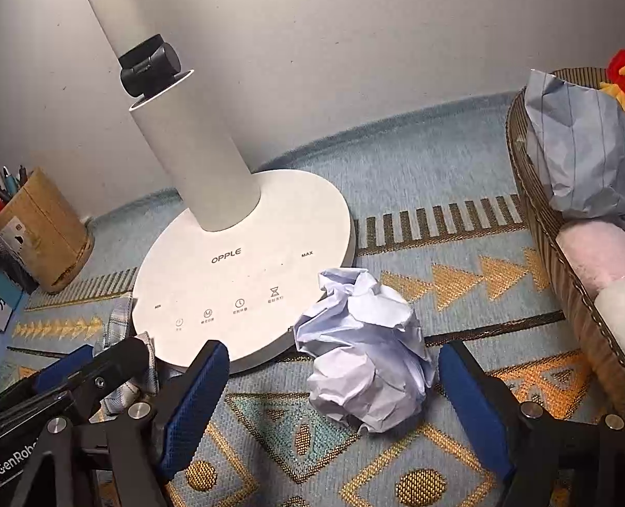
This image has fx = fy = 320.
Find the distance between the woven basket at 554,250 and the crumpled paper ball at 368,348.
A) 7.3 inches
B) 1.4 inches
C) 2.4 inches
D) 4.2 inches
C
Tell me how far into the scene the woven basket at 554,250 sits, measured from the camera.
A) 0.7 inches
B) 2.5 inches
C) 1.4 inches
B
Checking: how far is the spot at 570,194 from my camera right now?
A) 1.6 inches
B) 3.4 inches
B
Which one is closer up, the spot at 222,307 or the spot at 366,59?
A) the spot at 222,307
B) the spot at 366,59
A
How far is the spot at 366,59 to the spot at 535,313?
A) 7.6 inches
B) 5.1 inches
A
